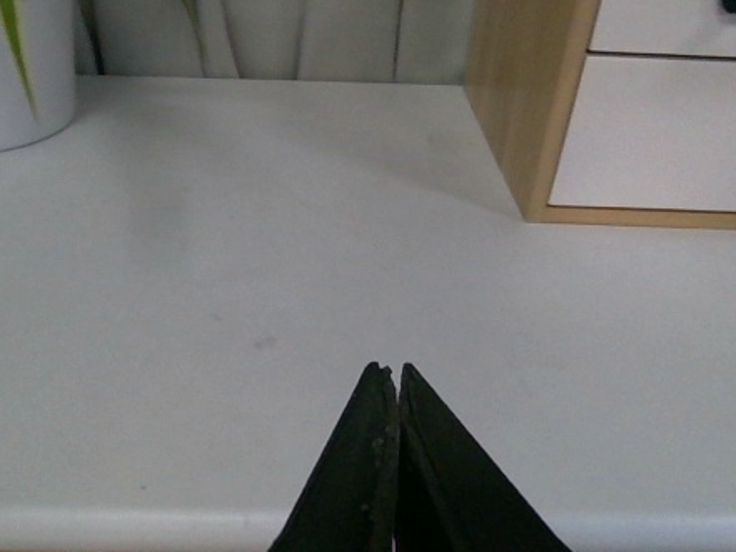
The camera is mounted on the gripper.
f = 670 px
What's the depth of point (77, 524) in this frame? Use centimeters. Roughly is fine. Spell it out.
Twenty-five centimetres
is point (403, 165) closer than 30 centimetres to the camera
Nope
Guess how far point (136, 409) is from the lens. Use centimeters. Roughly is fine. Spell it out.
Thirty centimetres
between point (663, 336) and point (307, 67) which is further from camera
Point (307, 67)
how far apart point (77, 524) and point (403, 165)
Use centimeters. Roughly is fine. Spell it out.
Thirty-five centimetres
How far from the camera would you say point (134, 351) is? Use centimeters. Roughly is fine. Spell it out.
Thirty-three centimetres
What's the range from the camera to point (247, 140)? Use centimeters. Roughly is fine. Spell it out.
Fifty-four centimetres
